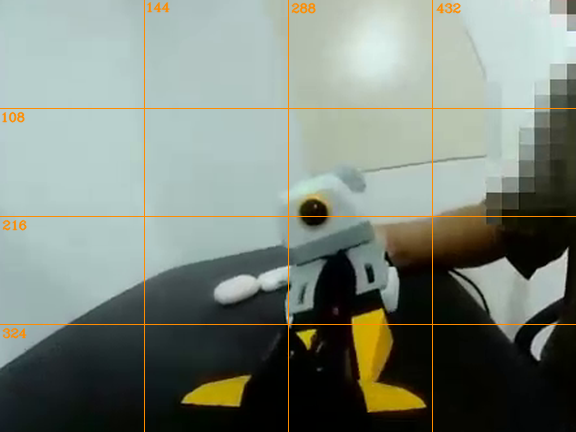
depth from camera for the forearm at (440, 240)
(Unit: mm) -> 294 mm
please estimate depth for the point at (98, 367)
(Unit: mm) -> 214 mm
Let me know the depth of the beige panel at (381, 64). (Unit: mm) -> 651 mm
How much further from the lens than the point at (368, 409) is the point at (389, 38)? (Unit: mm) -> 558 mm
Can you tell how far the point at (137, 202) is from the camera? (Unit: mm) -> 753 mm
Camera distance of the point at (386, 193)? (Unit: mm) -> 699 mm
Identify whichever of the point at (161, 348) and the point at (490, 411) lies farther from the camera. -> the point at (161, 348)
